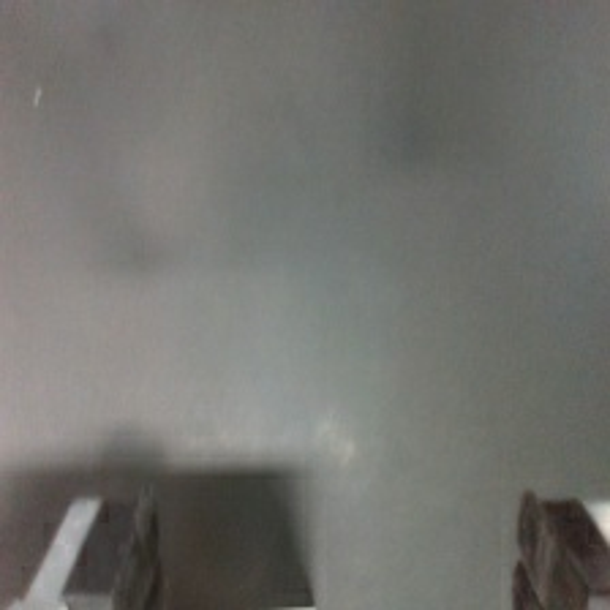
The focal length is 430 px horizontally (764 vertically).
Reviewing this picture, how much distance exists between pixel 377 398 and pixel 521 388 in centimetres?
4.7

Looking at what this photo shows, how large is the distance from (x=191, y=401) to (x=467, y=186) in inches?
3.15

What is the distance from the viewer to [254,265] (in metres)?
0.109

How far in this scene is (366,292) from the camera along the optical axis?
11.7 cm

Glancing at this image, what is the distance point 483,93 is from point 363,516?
0.255 ft

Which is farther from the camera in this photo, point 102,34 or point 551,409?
point 551,409

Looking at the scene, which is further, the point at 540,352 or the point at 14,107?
the point at 540,352

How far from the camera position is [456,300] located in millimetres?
123

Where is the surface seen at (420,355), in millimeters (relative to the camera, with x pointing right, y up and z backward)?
(32, -9, -125)

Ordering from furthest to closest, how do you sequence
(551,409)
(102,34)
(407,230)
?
(551,409), (407,230), (102,34)

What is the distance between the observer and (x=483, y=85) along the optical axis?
0.108 m

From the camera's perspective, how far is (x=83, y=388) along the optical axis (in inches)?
4.27

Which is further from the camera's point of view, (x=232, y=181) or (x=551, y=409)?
(x=551, y=409)

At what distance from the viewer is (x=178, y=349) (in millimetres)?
111

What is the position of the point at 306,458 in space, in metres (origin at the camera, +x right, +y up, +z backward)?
(-0.001, -0.026, -0.127)

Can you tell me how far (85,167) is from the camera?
96mm

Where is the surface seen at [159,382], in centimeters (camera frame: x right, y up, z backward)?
(-3.9, -1.2, -11.2)

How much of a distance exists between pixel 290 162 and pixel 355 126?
17 mm

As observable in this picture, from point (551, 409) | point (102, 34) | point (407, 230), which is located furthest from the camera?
point (551, 409)

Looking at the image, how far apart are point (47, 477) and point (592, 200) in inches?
6.10

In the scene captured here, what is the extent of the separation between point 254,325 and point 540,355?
0.290 ft

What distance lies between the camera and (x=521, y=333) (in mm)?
130

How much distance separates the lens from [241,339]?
0.113 m
